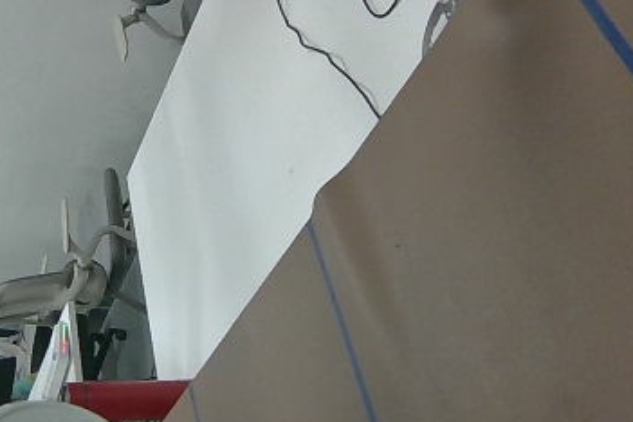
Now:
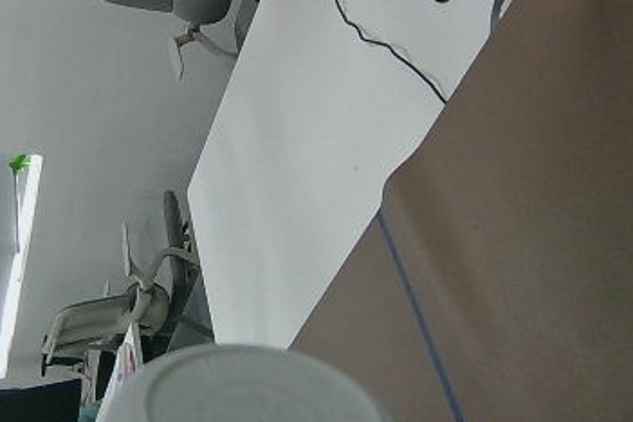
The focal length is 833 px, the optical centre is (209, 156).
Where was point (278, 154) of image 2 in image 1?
[218, 148]
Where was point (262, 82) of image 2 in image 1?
[205, 75]
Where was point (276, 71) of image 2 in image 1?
[219, 66]
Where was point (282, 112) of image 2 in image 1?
[223, 108]
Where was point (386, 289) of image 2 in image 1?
[313, 296]
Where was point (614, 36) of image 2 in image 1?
[531, 80]
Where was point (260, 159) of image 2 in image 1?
[200, 152]
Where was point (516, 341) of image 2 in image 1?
[430, 358]
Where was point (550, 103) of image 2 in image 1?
[471, 136]
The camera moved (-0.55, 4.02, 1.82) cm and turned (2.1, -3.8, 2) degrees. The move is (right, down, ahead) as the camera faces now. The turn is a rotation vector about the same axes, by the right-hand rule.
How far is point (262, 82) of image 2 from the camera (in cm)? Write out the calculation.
Match in image 1: (205, 75)
Lens distortion: small
With the camera's turn undone = (205, 75) rotated by (-2.1, 3.8, -2) degrees = (258, 105)
Shift in y = 105 - 82 = 23 px
Pixels from centre = 105 - 156 = -51 px
Depth = (focal length × move down - pixels from centre × move ahead) / shift = (833 × 4.02 - (-51) × 1.82) / 23 = (3348.66 - (-92.82)) / 23 = 3441.48 / 23 = 149.6 cm
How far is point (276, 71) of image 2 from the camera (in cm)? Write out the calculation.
Match in image 1: (219, 66)
Lens distortion: small
With the camera's turn undone = (219, 66) rotated by (-2.1, 3.8, -2) degrees = (272, 95)
Shift in y = 95 - 71 = 24 px
Pixels from centre = 95 - 156 = -61 px
Depth = (focal length × move down - pixels from centre × move ahead) / shift = (833 × 4.02 - (-61) × 1.82) / 24 = (3348.66 - (-111.02)) / 24 = 3459.68 / 24 = 144.2 cm
